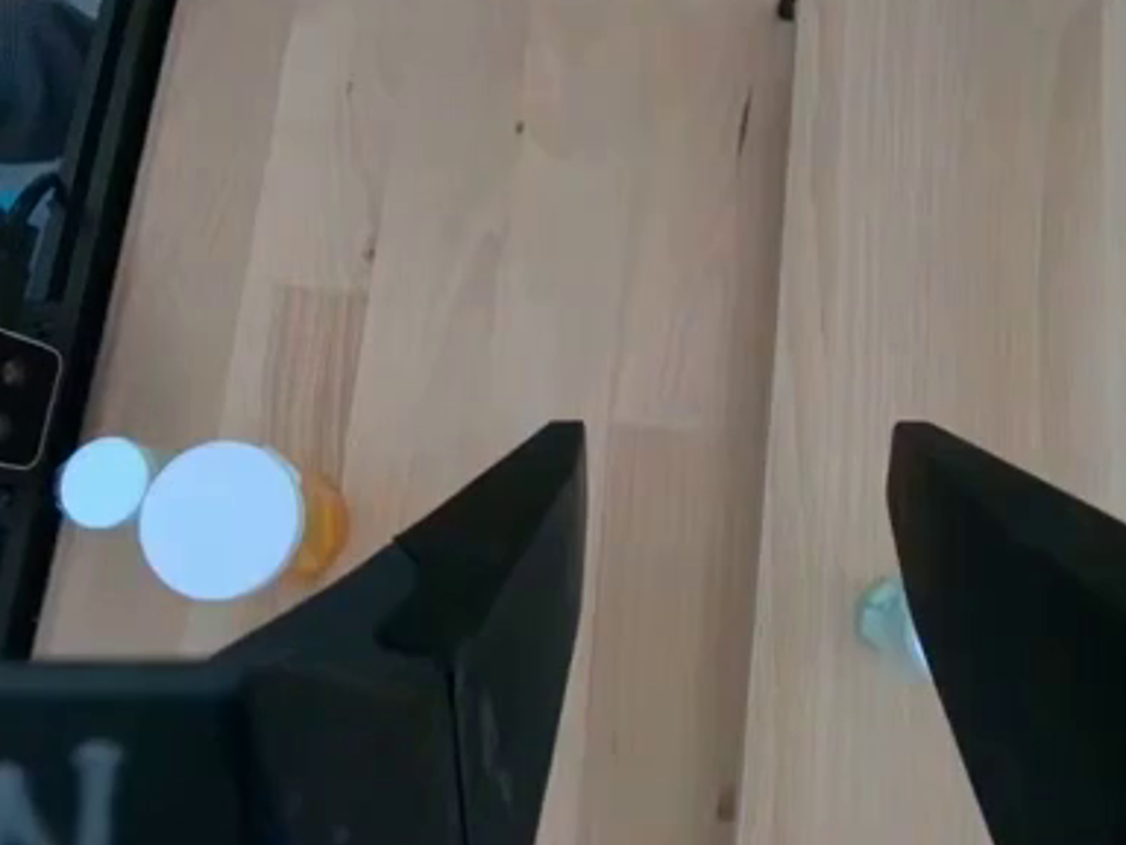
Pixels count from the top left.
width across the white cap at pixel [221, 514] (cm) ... 4.5
